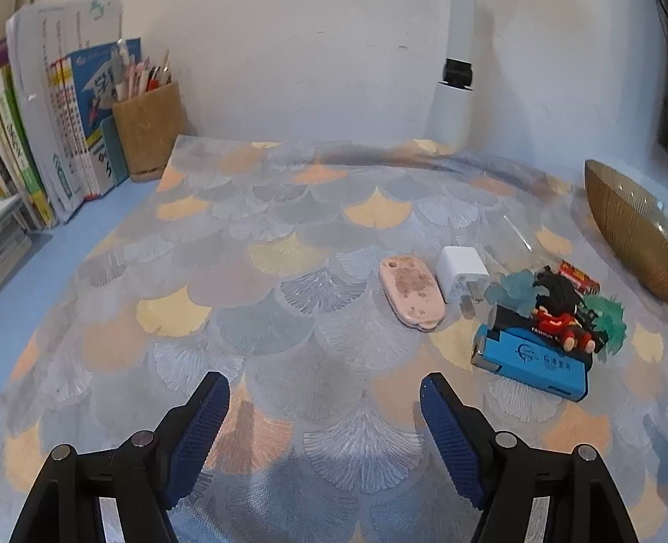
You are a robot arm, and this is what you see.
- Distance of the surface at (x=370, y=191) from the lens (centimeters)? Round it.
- Approx. 29 centimeters.
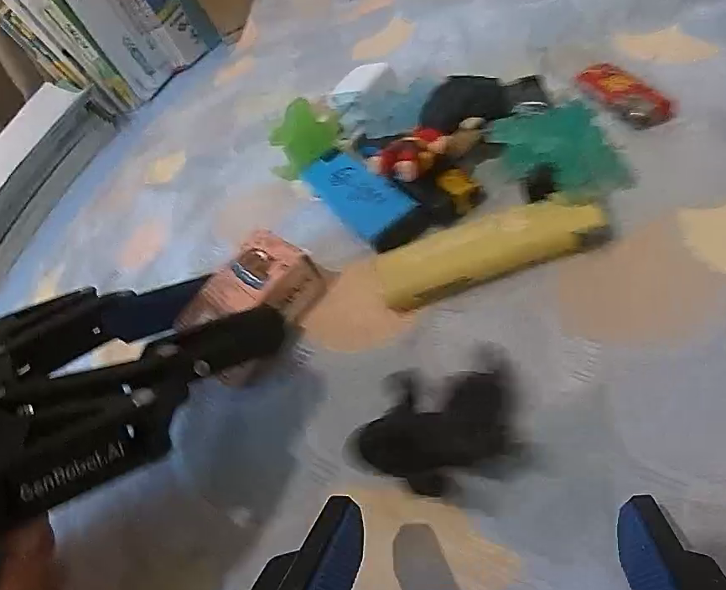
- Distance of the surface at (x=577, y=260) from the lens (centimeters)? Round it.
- Approx. 16 centimeters.
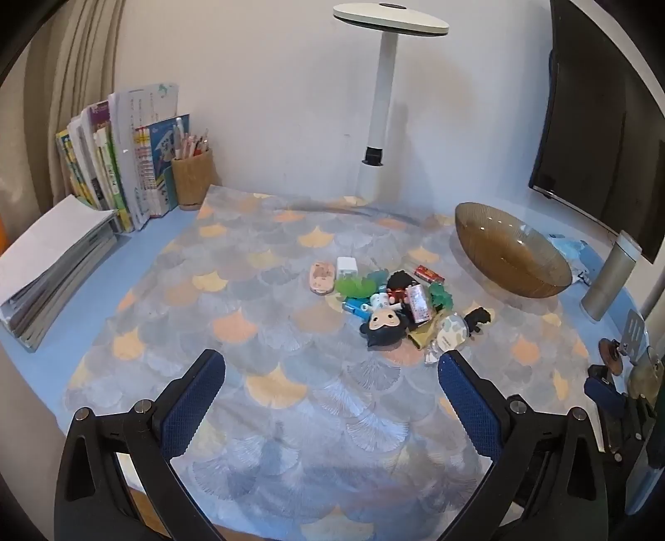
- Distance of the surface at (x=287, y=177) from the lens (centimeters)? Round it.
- Approx. 54 centimeters.
